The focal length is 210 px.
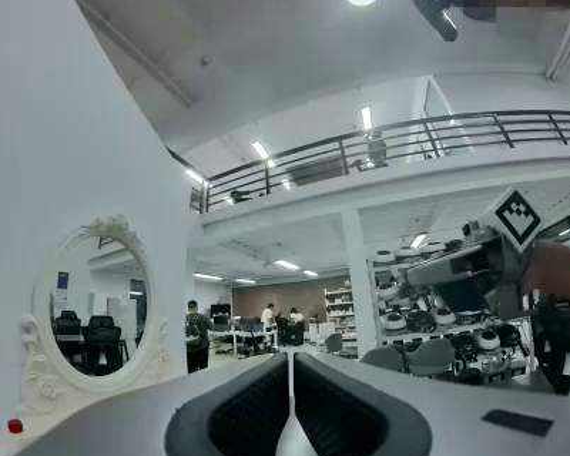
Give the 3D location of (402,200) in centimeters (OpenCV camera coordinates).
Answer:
(148.7, -37.5, 252.7)

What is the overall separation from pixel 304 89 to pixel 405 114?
2.46 m

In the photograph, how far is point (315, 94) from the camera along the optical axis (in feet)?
12.52

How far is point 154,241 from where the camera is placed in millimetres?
969

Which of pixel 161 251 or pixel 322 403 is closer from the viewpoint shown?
pixel 322 403

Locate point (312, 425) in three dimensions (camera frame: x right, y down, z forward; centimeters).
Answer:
(1.2, 9.1, 7.6)

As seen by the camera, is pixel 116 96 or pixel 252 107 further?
pixel 252 107

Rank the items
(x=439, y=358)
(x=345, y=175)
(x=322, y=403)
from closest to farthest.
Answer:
(x=322, y=403) < (x=439, y=358) < (x=345, y=175)

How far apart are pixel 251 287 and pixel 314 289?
5.281ft

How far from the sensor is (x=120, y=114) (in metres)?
0.87

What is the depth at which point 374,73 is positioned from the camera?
127.83 inches

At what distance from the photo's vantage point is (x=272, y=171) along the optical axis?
141.06 inches

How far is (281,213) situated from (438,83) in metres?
3.63

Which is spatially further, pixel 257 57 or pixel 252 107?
pixel 252 107

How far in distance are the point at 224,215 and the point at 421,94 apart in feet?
15.04

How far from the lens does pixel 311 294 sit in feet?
17.42

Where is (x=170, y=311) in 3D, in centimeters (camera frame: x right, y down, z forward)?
(-57.9, 40.8, 96.0)

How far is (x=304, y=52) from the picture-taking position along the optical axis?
3125 millimetres

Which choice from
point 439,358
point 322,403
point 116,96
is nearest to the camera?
point 322,403

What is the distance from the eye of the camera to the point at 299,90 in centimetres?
379.0

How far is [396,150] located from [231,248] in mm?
3435

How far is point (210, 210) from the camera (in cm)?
370.9

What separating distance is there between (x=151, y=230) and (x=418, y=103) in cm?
536.2
